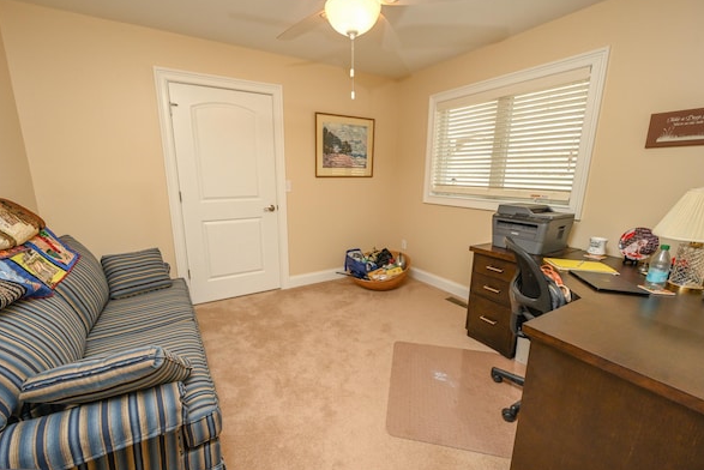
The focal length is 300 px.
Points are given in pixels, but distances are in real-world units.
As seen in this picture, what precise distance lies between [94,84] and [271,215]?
5.54 feet

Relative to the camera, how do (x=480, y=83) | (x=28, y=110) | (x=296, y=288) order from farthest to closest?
(x=296, y=288)
(x=480, y=83)
(x=28, y=110)

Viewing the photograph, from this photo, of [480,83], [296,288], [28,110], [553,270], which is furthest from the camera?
[296,288]

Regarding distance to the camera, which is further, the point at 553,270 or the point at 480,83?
the point at 480,83

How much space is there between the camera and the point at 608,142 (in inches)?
82.1

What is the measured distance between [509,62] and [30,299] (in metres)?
3.40

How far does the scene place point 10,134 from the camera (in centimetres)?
190

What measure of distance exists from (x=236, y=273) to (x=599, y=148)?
124 inches

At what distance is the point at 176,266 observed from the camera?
274 centimetres

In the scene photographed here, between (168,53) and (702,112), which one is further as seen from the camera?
(168,53)

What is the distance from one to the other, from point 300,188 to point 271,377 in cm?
191

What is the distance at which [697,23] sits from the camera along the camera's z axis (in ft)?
5.62

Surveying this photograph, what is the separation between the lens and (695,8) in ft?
5.63

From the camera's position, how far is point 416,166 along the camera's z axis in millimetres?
3508

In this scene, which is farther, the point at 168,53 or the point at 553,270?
the point at 168,53

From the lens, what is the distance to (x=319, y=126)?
3.17 m

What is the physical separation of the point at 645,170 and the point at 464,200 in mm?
1284

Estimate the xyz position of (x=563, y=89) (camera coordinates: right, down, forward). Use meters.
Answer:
(1.54, -1.07, 2.29)

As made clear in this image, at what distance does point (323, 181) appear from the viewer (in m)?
3.33

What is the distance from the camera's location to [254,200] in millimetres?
2988

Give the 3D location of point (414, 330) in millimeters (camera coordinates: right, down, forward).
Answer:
(506, 782, 2480)

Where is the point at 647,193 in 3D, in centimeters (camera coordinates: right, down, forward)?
(182, -25, 194)

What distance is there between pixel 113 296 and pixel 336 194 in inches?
87.8
